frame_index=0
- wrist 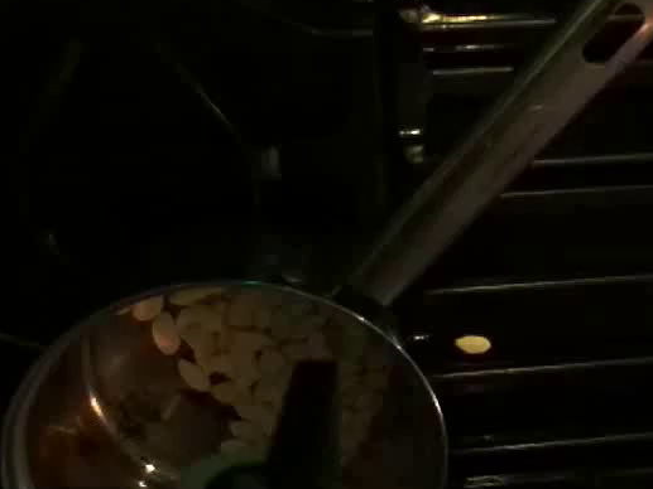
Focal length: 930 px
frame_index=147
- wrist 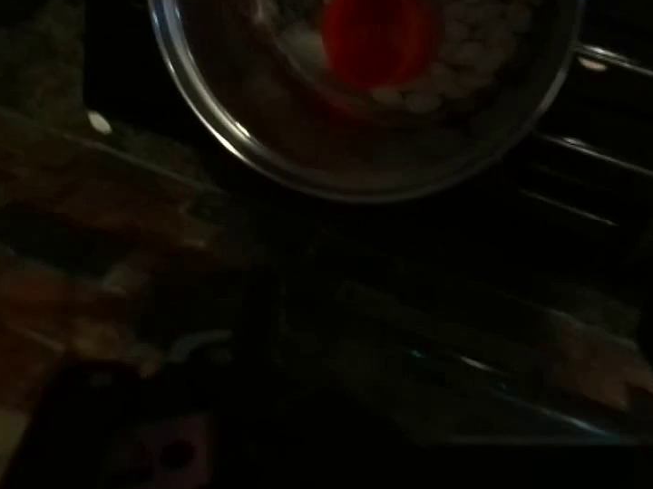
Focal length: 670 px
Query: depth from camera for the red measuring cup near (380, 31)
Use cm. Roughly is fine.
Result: 32 centimeters
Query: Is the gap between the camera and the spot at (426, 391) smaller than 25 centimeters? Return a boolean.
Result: false
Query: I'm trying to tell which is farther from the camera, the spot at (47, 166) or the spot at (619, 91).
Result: the spot at (47, 166)
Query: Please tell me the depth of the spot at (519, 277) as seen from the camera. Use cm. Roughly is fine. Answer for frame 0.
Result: 46 centimeters
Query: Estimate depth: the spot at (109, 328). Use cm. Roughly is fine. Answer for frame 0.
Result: 45 centimeters
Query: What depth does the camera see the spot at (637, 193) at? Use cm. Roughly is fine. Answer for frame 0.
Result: 45 centimeters
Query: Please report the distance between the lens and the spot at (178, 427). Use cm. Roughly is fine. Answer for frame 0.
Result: 47 centimeters
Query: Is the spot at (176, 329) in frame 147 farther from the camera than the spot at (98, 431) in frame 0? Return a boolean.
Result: false
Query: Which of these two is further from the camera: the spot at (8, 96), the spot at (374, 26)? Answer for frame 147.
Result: the spot at (8, 96)
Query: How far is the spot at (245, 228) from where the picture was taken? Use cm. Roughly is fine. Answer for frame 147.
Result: 49 centimeters
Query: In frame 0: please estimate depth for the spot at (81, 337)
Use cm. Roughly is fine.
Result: 37 centimeters
